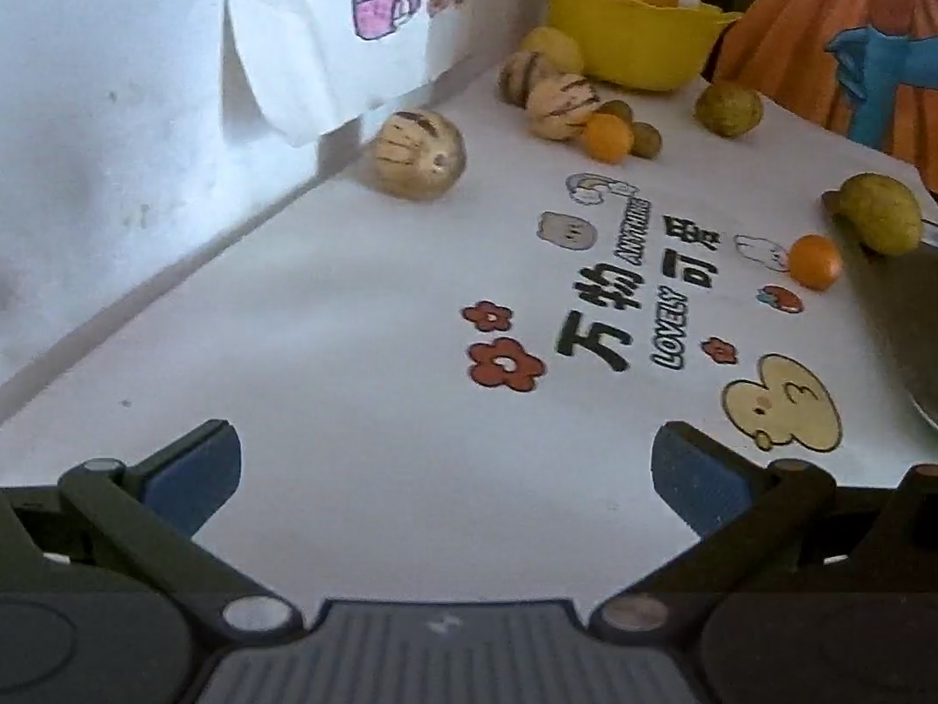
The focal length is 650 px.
> If the small orange near (814, 261) slid into the brown round fruit near (418, 151), which way would the brown round fruit near (418, 151) get knocked from the camera's view, left or right? Answer in JSON.
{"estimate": "left"}
> In the horizontal range covered by the brown round fruit near (418, 151) and the small orange near (814, 261), is the small orange near (814, 261) at the left or right end? Answer in JSON.
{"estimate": "right"}
> With a gradient filter shading the upper part of the frame, which of the brown round fruit near (418, 151) or the small orange near (814, 261) receives heavier shading? Answer in JSON.
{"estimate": "the brown round fruit"}
> A scan reads the image's pixels row by row starting from the bottom. Which does it reach first, the brown round fruit near (418, 151) or the small orange near (814, 261)? Answer in JSON.
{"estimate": "the small orange"}
